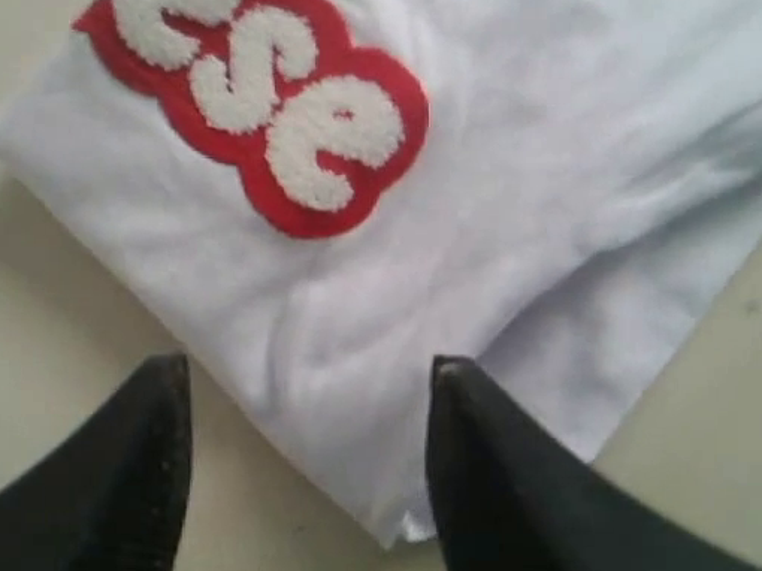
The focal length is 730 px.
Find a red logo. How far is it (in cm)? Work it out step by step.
Pixel: (250, 60)
Edges: (192, 145), (326, 0)
Size in pixels = √((326 - 192)² + (145 - 0)²) = 197 px
Actual size ≈ 7.5 cm
Depth = focal length × actual size / size in pixels = 730 × 7.5 / 197 = 27.8 cm
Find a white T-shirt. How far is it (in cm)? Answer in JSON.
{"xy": [369, 133], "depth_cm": 26.7}
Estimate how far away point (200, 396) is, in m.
0.277
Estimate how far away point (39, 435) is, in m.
0.283
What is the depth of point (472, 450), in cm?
9.7
